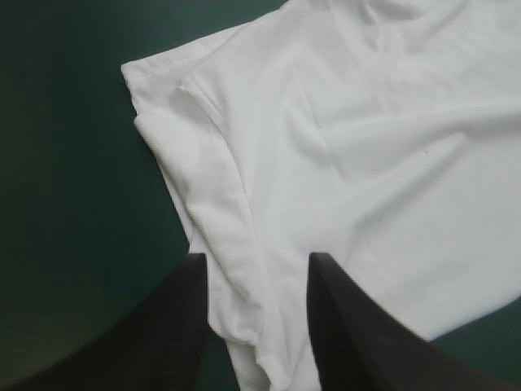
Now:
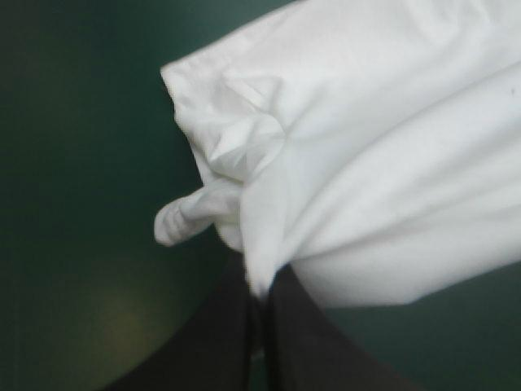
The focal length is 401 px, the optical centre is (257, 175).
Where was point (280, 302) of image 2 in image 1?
on the gripper
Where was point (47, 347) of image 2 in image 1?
out of view
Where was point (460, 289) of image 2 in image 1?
hidden
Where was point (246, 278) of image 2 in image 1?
on the gripper
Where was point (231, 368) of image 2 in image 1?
on the gripper
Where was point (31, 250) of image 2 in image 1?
out of view
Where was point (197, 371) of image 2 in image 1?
on the gripper
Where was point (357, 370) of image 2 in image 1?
on the gripper
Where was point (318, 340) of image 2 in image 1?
on the gripper
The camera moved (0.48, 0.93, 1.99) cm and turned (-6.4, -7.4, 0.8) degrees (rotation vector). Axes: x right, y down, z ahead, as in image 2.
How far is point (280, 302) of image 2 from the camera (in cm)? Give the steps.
Same point in image 1: it moves with the camera, so can't triangulate
Depth by eye ≈ 8.7 cm
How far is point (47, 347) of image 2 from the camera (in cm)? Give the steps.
Same point in image 1: out of view, so can't triangulate
Depth by eye ≈ 30.3 cm
